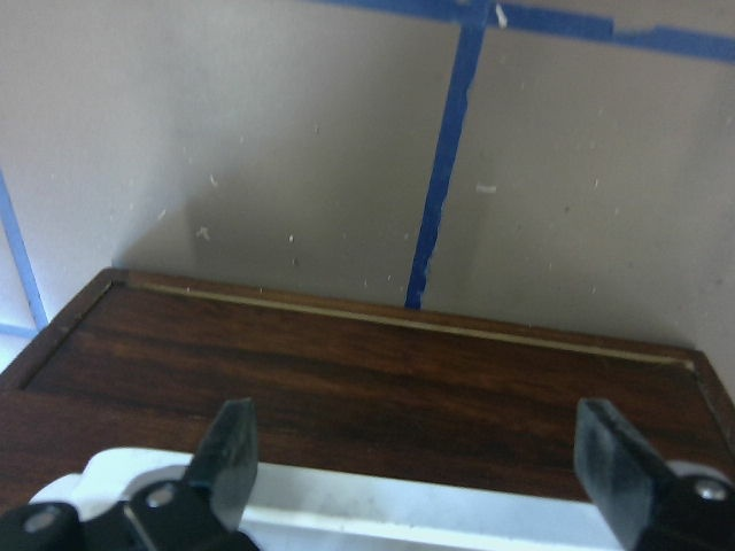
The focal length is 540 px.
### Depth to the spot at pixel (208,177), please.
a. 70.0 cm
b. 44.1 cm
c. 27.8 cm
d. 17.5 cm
c

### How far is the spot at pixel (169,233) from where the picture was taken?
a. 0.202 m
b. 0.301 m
b

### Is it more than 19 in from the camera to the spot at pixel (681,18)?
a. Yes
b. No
b

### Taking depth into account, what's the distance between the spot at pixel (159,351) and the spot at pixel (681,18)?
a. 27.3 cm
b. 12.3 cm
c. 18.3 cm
a

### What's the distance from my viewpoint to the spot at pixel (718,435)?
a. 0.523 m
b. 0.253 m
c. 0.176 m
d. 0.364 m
b

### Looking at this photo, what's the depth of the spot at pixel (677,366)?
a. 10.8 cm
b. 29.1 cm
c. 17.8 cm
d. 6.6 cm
b

